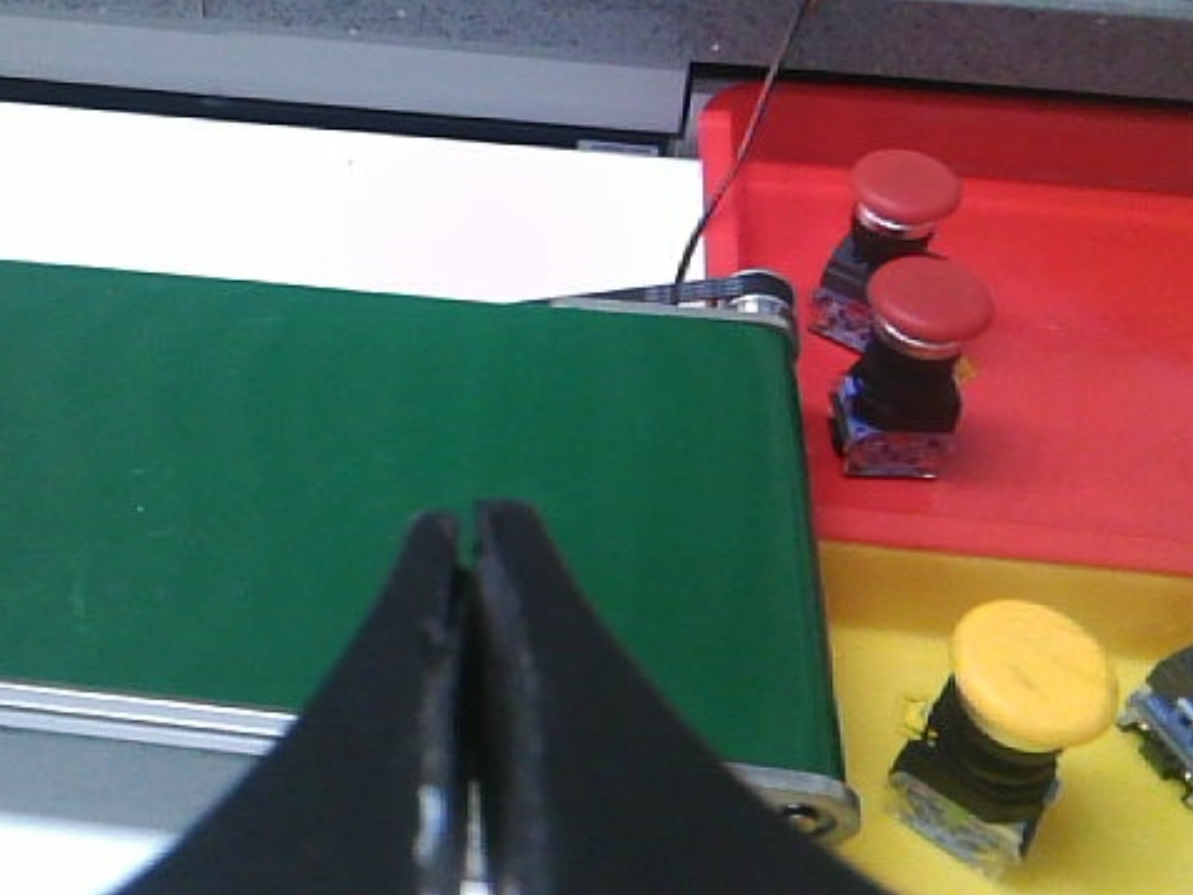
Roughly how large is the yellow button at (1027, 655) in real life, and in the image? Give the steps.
Real size: about 3.6 cm
Edges: (1009, 601), (1058, 748)
Apparent size = sqrt((1058 - 1009)^2 + (748 - 601)^2) = 155 px
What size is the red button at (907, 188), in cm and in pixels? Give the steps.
Real size: about 3.6 cm
Edges: (854, 188), (959, 188)
Apparent size = 959 - 854 = 105 px
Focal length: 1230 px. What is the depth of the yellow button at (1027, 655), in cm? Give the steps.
Depth = focal length * real size / apparent size = 1230 * 3.6 / 155 = 28.6 cm
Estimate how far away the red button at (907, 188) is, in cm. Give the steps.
Depth = focal length * real size / apparent size = 1230 * 3.6 / 105 = 42.2 cm
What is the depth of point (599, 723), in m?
0.078
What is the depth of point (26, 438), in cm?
35.7
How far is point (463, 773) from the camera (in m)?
0.088
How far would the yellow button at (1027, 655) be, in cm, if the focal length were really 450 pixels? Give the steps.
Depth = focal length * real size / apparent size = 450 * 3.6 / 155 = 10.5 cm
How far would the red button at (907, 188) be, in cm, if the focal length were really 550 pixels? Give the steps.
Depth = focal length * real size / apparent size = 550 * 3.6 / 105 = 18.9 cm
